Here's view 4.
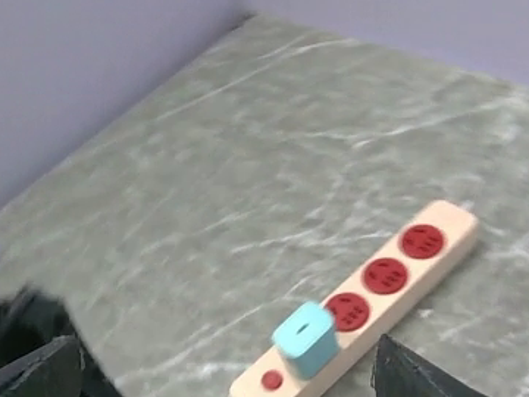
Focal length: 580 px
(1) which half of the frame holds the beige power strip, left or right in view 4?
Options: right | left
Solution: right
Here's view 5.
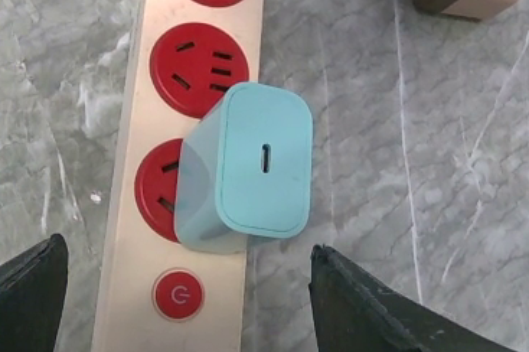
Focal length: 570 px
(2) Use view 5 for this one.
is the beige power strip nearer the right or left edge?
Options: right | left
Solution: left
